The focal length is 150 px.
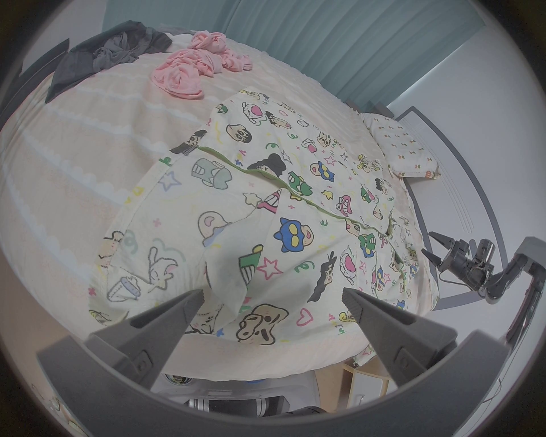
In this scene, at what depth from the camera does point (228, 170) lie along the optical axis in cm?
17.1

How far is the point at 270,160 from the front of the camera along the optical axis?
0.652 feet

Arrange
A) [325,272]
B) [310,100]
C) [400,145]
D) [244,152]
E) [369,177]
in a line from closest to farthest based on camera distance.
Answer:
1. [325,272]
2. [244,152]
3. [369,177]
4. [310,100]
5. [400,145]

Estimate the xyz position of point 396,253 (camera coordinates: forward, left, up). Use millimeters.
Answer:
(271, -287, -81)

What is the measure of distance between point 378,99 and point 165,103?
1.895 metres

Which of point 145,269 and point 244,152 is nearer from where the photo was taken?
point 145,269

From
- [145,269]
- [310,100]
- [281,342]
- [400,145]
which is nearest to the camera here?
[145,269]

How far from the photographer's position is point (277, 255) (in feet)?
0.511

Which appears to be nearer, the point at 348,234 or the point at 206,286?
the point at 206,286

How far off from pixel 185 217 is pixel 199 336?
0.355 ft

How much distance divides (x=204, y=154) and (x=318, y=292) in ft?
0.709

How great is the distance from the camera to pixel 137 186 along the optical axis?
0.113m

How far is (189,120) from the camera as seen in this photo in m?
0.174

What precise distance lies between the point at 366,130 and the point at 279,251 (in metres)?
1.064

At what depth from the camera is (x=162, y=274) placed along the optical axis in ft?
0.331

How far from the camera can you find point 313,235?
19.1cm

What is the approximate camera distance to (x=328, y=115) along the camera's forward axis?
488 millimetres

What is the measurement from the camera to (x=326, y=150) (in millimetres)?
309

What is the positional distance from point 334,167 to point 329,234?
163 mm

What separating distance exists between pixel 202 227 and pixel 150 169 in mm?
90

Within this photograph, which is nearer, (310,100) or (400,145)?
(310,100)

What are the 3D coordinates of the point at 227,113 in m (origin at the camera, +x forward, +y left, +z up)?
(0.202, 0.072, 0.170)

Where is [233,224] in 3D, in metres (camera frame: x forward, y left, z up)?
(0.140, 0.038, -0.006)
